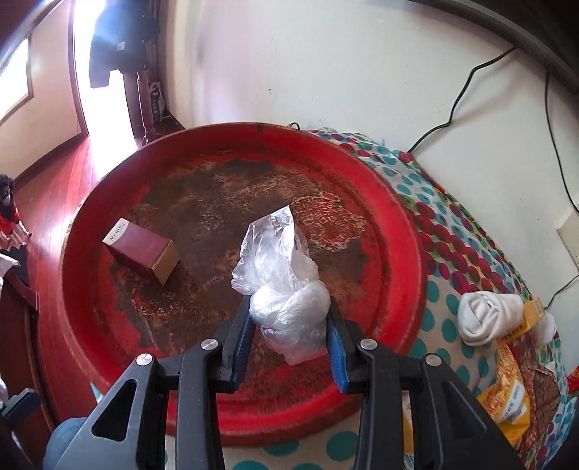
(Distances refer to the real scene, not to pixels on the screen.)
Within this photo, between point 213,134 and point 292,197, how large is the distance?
0.139 metres

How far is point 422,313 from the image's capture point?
0.129 metres

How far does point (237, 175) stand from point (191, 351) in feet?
0.708

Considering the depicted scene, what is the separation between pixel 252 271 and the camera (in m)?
0.115

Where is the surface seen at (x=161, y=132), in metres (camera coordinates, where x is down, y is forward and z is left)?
(-0.914, 1.429, 1.035)

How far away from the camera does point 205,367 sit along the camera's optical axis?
2.41 inches

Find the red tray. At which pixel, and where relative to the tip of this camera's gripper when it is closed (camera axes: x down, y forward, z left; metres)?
[397,231], offset (-0.050, 0.065, -0.103)

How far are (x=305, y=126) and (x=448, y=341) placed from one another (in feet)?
1.776

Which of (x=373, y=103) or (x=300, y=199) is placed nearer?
(x=300, y=199)

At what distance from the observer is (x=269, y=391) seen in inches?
4.72

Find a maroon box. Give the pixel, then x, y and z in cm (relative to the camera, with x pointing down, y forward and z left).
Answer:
(143, 252), at (0.6, 13.5, 10.4)

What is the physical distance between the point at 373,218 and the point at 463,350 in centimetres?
17.2

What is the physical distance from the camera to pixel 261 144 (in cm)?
27.2

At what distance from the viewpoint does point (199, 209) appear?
8.12 inches

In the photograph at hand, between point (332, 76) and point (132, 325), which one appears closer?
point (132, 325)

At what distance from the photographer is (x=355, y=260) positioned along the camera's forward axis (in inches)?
7.68

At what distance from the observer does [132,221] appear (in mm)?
185

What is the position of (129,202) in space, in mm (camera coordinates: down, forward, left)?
(-47, 197, 175)

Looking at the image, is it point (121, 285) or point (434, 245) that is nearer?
point (121, 285)
